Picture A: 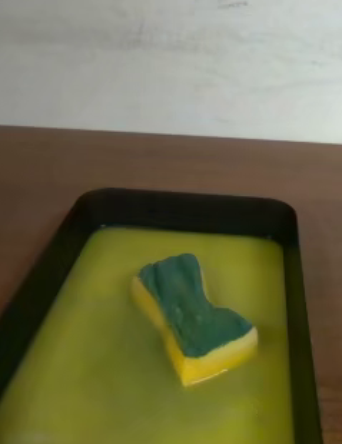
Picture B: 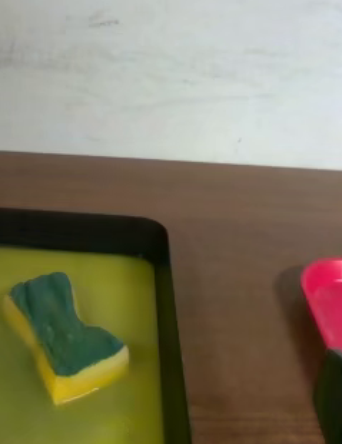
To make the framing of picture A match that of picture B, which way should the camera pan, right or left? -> right
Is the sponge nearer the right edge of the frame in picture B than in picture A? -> no
